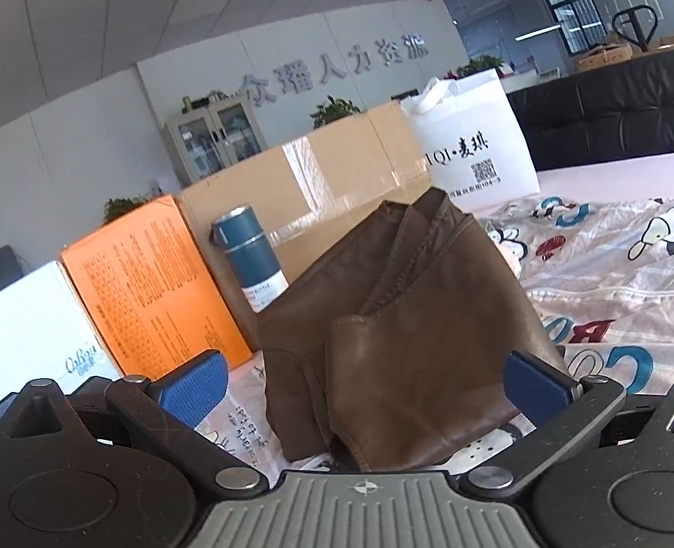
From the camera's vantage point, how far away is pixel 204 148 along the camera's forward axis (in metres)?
3.767

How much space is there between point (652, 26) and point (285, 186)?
2.838 metres

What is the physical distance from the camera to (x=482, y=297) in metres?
0.348

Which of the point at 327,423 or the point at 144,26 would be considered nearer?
the point at 327,423

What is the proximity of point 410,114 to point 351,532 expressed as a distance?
2.638 ft

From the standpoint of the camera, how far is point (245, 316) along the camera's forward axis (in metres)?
0.670

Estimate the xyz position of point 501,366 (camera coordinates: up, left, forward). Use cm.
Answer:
(-7.3, -12.5, 30.9)

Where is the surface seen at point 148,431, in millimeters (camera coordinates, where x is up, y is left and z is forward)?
(-30, 36, 72)

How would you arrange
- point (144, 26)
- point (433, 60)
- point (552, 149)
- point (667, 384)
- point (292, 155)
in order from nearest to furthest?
point (667, 384) < point (292, 155) < point (552, 149) < point (144, 26) < point (433, 60)

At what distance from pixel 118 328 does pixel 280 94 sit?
4285 mm

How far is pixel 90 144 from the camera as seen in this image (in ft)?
11.583

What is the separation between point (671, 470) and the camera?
48 mm

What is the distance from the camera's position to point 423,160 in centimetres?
73.8

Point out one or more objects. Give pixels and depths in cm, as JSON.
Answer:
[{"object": "cartoon-print sheet", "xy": [665, 282], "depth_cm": 31.7}, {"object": "flask", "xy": [251, 259], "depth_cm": 58.9}, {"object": "brown garment", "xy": [412, 328], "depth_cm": 37.8}, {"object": "cardboard box", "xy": [320, 178], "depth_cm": 68.7}]

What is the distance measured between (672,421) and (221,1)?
414.8 cm

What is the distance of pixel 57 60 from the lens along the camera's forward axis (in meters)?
2.641

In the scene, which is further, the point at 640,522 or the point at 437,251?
the point at 437,251

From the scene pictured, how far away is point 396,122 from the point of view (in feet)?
2.361
